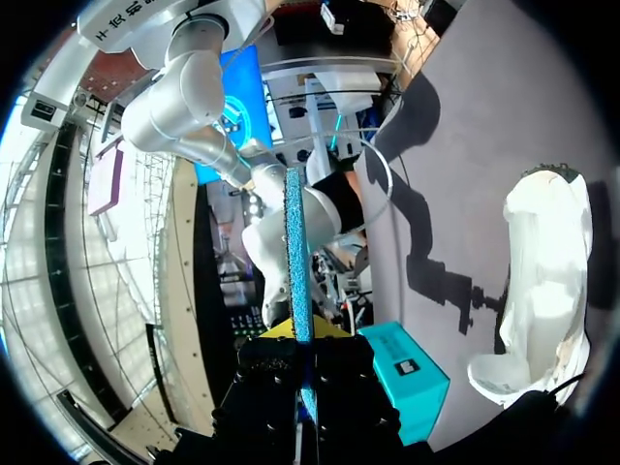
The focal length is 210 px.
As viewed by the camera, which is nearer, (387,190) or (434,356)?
(434,356)

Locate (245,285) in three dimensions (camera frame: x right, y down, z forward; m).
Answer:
(-1.812, 1.390, 5.644)

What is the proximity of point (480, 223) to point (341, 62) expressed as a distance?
169.8 cm

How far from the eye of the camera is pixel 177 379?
385.5 cm

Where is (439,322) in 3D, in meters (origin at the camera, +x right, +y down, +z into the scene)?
(0.297, 0.192, 0.366)

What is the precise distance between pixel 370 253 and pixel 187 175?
6.126 metres

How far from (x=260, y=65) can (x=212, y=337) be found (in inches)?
251.11

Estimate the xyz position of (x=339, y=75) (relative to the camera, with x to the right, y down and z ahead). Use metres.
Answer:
(0.273, -1.411, 1.356)

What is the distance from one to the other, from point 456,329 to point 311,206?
0.377 meters

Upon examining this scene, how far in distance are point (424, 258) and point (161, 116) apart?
1.928ft

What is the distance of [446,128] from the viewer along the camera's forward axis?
257 millimetres

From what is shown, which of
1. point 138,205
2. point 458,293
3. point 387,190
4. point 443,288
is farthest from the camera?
point 138,205

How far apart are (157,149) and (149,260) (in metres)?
5.854

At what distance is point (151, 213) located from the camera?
426.8 centimetres

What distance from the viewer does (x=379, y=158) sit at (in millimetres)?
609

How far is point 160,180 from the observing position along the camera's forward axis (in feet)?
14.247

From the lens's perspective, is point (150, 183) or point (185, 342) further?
point (185, 342)

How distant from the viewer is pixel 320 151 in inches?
90.58

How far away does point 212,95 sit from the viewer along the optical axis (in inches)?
9.40

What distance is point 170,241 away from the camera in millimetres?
4947

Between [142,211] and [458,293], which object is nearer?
[458,293]

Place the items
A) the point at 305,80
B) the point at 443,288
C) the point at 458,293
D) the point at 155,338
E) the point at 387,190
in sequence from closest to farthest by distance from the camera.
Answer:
the point at 458,293 < the point at 443,288 < the point at 387,190 < the point at 305,80 < the point at 155,338

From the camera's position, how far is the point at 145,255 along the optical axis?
4280 mm
